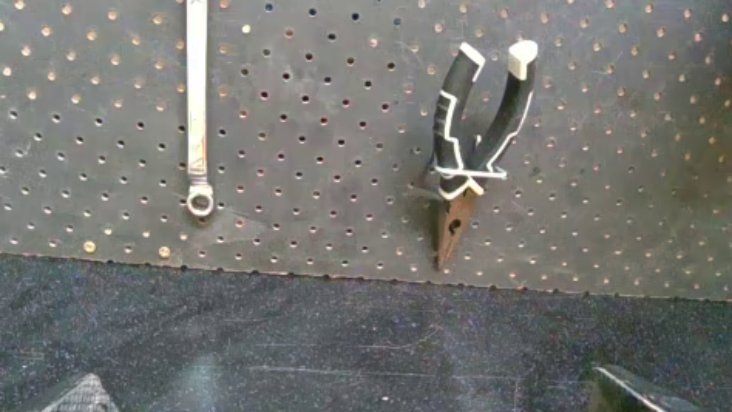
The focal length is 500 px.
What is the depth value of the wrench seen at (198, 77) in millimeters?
301 millimetres
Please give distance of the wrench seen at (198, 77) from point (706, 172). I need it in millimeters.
354 millimetres
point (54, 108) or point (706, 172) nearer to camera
point (54, 108)
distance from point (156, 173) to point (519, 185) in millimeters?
249 millimetres
